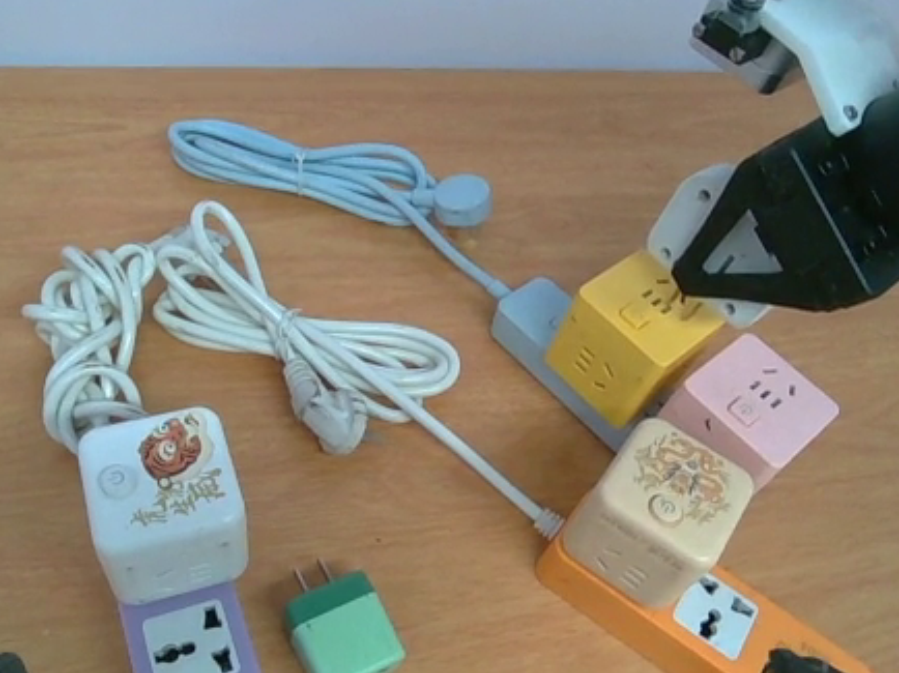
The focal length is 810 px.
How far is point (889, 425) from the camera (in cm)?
50.4
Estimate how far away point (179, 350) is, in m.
0.453
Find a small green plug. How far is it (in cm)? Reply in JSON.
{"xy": [340, 628], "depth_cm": 35.4}
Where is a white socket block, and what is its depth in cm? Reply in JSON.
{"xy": [166, 504], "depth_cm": 30.4}
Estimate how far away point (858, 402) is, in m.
0.510
